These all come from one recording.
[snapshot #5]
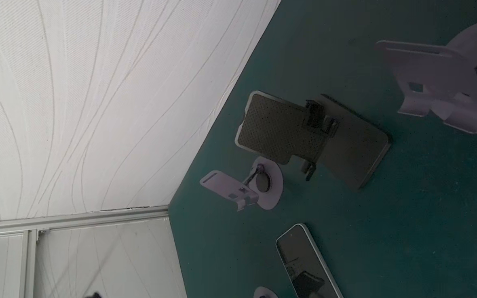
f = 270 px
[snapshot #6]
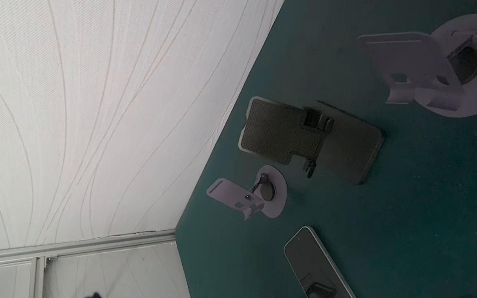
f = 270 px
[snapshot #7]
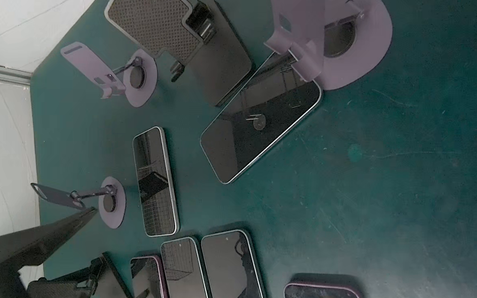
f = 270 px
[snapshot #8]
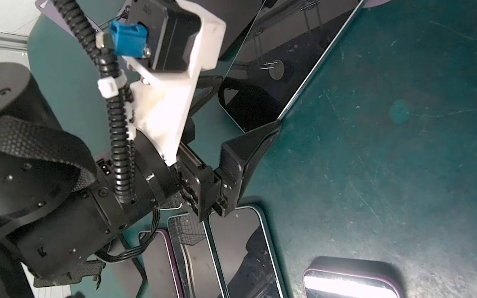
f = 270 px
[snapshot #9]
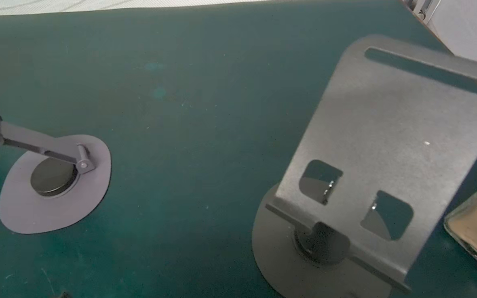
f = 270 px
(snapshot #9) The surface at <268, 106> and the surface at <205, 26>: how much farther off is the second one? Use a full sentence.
The front-to-back separation from the surface at <268, 106> back to the surface at <205, 26> is 8.3 cm.

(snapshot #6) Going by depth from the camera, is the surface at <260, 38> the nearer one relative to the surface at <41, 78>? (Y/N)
N

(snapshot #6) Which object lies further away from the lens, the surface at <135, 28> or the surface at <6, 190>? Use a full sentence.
Out of the surface at <135, 28> and the surface at <6, 190>, the one further from the camera is the surface at <6, 190>.

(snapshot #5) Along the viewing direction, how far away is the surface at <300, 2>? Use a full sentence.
The camera is separated from the surface at <300, 2> by 42.2 cm.

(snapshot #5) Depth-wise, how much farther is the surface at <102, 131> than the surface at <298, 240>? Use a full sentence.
The offset in depth of the surface at <102, 131> relative to the surface at <298, 240> is 12.6 cm.

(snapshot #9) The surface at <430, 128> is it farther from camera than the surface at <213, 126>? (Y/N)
N

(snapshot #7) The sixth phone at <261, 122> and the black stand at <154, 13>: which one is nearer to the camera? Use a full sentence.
Looking at the sixth phone at <261, 122> and the black stand at <154, 13>, what sits nearer the lens is the black stand.

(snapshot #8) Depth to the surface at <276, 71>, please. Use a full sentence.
The surface at <276, 71> lies at roughly 24.7 cm from the camera.

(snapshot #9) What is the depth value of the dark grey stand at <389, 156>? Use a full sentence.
The dark grey stand at <389, 156> is at a depth of 11.6 cm.

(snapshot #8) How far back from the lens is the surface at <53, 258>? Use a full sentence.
Along the camera's viewing axis, the surface at <53, 258> is 14.6 cm out.

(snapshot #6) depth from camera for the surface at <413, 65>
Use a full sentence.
In camera coordinates, the surface at <413, 65> has a depth of 23.7 cm.

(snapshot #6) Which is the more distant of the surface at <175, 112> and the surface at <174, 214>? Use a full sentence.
Between the surface at <174, 214> and the surface at <175, 112>, the one that lies farther from the camera is the surface at <174, 214>.

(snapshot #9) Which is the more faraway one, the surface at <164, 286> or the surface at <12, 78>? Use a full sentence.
Of the pair the surface at <164, 286> and the surface at <12, 78>, the one farther out is the surface at <12, 78>.

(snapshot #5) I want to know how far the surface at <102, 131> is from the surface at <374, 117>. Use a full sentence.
Between the surface at <102, 131> and the surface at <374, 117>, the distance is 48.1 cm.

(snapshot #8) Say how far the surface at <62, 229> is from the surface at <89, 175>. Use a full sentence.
The vector from the surface at <62, 229> to the surface at <89, 175> has a length of 3.6 cm.

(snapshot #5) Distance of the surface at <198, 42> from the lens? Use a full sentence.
The depth at the surface at <198, 42> is 46.8 cm.

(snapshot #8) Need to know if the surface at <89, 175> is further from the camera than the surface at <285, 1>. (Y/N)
N

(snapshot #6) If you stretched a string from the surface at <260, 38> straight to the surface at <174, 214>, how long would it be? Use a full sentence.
Between the surface at <260, 38> and the surface at <174, 214>, the distance is 55.5 cm.

